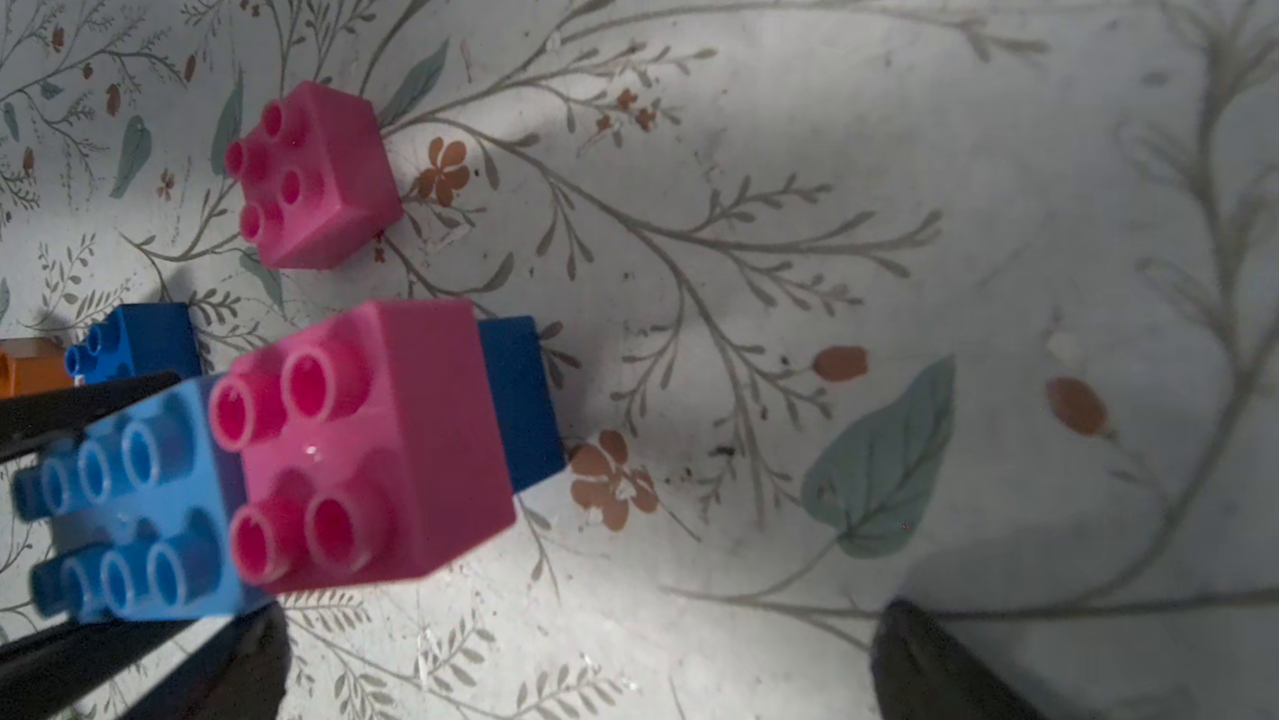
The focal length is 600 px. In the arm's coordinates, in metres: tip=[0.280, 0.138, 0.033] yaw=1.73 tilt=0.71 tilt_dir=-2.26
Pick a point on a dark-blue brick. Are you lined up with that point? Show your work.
Dark-blue brick: at (520, 404)
Going straight down, the gripper lands at: (655, 574)
Offset right in the image ≈ -0.025 m
Offset up in the image ≈ 0.030 m
Image right, in the arm's axes = (cos(yaw), sin(yaw)) = (cos(1.73), sin(1.73)) = (-0.159, 0.987)
Image up, in the arm's axes = (-sin(yaw), cos(yaw)) = (-0.987, -0.159)
Move = offset right × image right + offset up × image up = -0.025 × (-0.159, 0.987) + 0.030 × (-0.987, -0.159) = (-0.026, -0.029) m
New position = tip + move = (0.280, 0.138) + (-0.026, -0.029) = (0.254, 0.109) m
Distance to move = √((-0.026)² + (-0.029)²) = 0.039 m
Lined up (within 0.02 m)? 0.039 ≥ 0.02, so no
